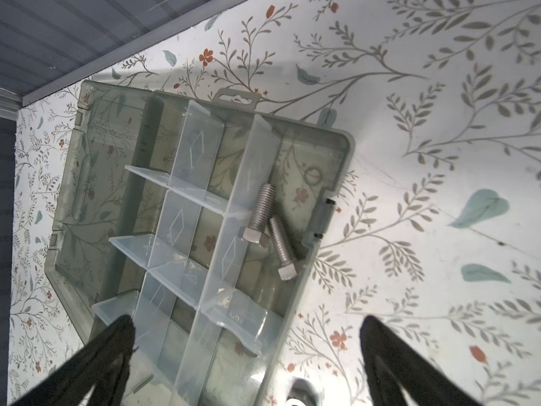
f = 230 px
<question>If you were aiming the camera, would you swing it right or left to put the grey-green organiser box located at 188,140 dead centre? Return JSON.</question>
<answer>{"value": "left"}</answer>
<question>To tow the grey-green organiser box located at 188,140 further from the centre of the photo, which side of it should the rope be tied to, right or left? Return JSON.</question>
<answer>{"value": "left"}</answer>
